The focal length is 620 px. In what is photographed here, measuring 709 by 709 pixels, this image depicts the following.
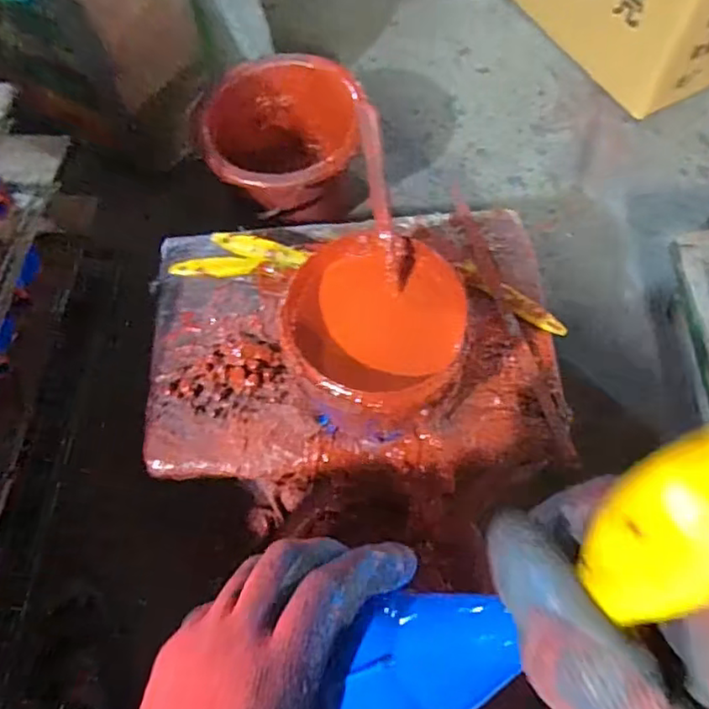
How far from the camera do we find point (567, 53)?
40.10 inches

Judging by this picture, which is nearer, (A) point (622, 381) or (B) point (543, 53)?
(A) point (622, 381)

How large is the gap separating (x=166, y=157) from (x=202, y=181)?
66 mm

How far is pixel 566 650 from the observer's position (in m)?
0.141

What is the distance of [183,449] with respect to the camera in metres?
0.590

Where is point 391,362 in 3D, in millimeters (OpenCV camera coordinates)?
(28, 6, 464)

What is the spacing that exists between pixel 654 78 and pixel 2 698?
1.134 m

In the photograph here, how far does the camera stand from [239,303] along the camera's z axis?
2.123 feet

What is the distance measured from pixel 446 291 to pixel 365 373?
10.3 cm

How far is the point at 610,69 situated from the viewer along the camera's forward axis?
0.944m

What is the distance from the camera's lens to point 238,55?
2.859 ft

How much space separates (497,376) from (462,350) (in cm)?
13.5

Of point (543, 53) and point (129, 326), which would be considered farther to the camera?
point (543, 53)

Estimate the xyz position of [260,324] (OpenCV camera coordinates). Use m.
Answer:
(-0.095, -0.030, 0.634)

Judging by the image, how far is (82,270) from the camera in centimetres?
84.4

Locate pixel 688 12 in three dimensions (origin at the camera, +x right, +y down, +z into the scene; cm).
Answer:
(42.7, -43.7, 79.7)

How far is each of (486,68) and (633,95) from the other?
23.7cm

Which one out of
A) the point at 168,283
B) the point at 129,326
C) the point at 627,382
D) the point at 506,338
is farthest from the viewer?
the point at 129,326

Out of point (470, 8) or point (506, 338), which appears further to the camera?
point (470, 8)

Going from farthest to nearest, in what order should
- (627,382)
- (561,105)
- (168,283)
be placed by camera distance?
(561,105) → (627,382) → (168,283)

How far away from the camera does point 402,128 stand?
975mm

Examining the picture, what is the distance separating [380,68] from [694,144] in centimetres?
50.0

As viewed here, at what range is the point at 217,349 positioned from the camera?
2.037 feet
